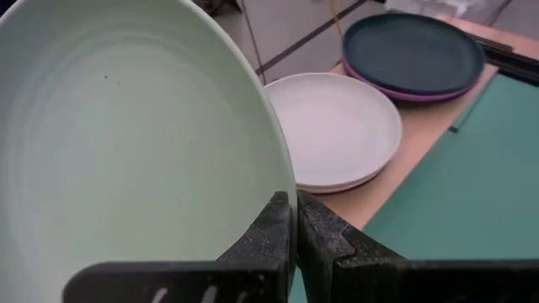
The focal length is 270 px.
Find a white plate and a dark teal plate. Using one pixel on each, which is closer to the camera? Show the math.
White plate: pixel (339, 118), depth ≈ 36.6 cm
Dark teal plate: pixel (410, 53), depth ≈ 42.1 cm
Comparison: 36.6 < 42.1
Answer: white plate
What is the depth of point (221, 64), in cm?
12.1
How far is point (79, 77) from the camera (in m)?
0.145
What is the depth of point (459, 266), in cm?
3.5
